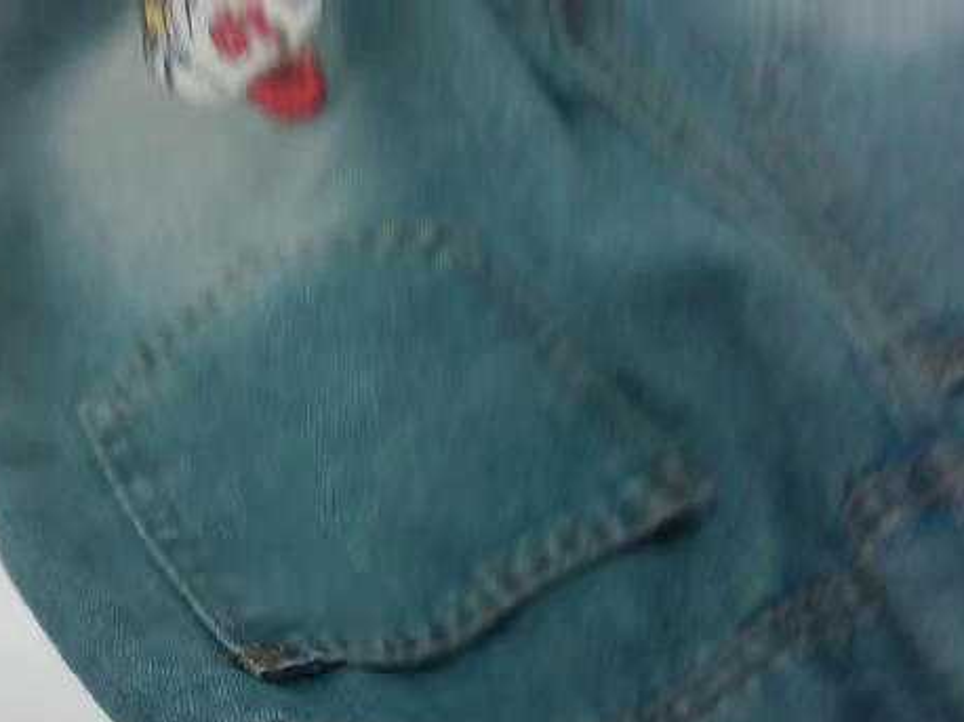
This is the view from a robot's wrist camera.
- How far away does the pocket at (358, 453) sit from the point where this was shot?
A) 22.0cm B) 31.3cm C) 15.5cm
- B) 31.3cm
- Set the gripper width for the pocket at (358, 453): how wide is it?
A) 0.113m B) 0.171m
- A) 0.113m
